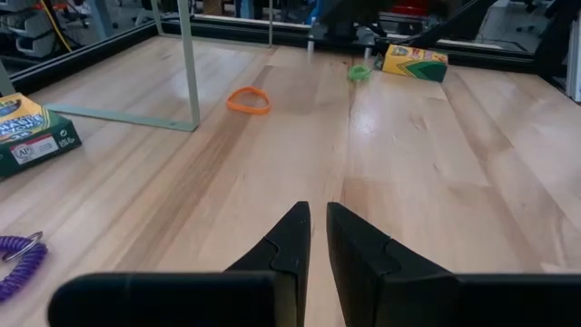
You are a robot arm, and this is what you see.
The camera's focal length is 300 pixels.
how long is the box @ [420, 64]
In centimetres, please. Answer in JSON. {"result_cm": 9.6}
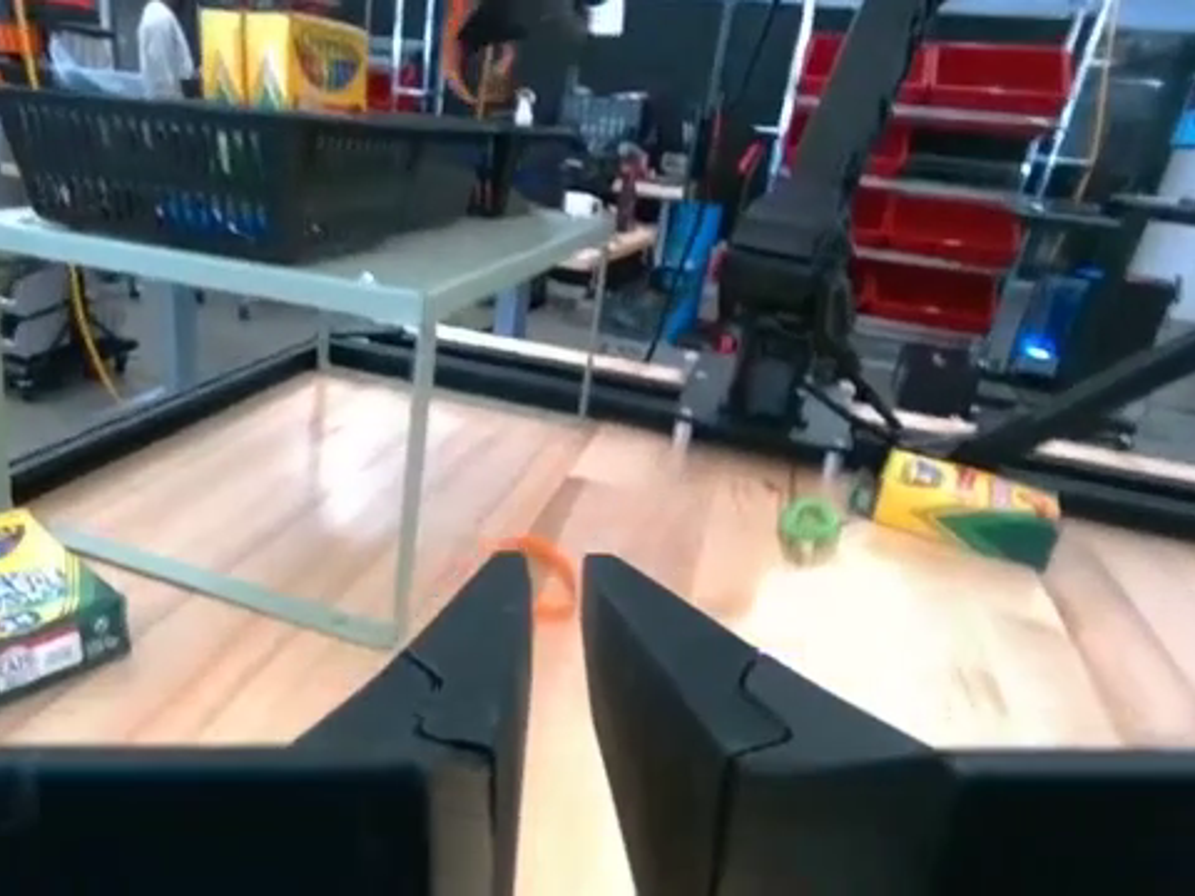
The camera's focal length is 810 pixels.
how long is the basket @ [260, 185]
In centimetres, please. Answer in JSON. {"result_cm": 23.3}
